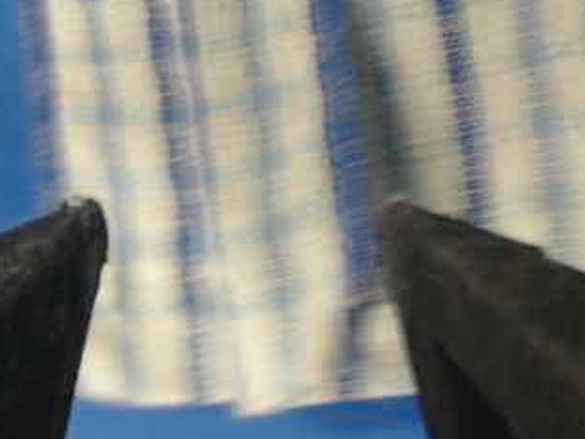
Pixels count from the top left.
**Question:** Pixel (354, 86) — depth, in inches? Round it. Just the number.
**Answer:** 9

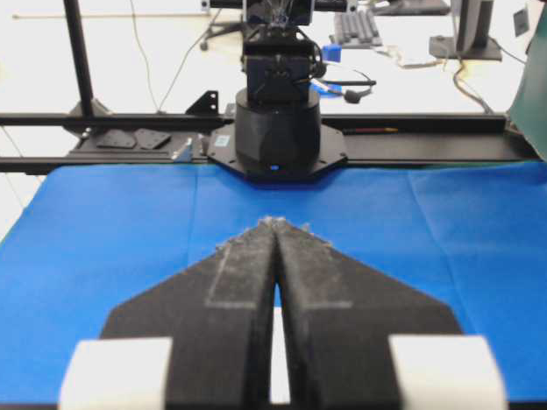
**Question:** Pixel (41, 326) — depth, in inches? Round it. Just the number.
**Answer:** 21

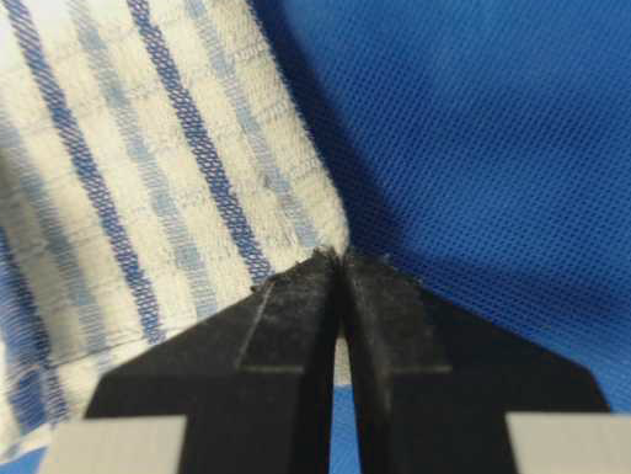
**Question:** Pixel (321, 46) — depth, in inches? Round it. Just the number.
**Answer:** 7

